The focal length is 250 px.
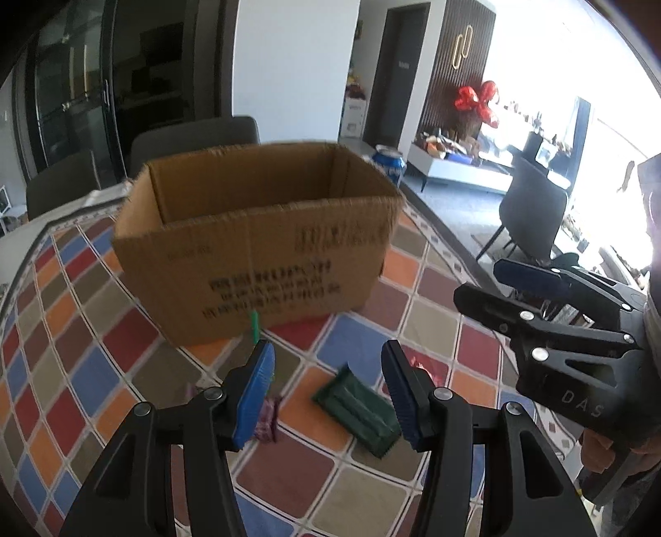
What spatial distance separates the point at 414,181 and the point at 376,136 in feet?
4.042

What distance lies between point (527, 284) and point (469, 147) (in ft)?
8.749

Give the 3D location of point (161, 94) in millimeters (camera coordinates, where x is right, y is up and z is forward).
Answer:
(-1943, 2177, 1879)

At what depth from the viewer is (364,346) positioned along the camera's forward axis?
10.54 inches

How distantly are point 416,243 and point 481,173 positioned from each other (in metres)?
2.542

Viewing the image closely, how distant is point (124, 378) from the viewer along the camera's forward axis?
7.62 inches

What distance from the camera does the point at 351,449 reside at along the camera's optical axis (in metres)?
0.192

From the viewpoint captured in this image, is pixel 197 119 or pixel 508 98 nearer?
pixel 197 119

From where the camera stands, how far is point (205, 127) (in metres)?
0.517

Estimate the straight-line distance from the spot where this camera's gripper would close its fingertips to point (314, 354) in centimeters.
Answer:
13.1

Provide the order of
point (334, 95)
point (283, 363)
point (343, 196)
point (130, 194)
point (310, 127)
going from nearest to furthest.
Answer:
point (130, 194), point (283, 363), point (343, 196), point (334, 95), point (310, 127)

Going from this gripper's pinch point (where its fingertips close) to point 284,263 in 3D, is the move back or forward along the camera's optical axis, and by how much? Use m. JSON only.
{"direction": "forward", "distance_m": 0.064}

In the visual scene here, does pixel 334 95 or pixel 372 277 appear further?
pixel 334 95

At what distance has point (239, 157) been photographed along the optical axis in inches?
9.69

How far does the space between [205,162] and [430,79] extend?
98.38 inches

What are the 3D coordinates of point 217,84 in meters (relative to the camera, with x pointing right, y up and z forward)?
(-0.555, 0.986, 0.905)

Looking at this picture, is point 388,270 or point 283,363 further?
point 388,270

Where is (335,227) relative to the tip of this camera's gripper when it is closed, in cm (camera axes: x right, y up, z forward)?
(0.6, 7.4, 5.5)

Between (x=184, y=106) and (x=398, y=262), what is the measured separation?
1557mm

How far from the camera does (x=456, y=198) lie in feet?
7.430

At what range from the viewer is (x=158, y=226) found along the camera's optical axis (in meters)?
0.237

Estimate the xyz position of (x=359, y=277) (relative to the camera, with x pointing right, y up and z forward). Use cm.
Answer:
(3.1, 0.3, 24.7)

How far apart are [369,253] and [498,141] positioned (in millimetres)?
3304

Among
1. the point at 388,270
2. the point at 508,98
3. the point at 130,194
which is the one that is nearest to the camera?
the point at 130,194

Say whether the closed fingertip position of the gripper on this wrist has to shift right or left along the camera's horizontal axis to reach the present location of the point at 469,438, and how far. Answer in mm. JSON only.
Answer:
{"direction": "right", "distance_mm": 40}

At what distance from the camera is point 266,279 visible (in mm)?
201

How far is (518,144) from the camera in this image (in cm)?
229.2
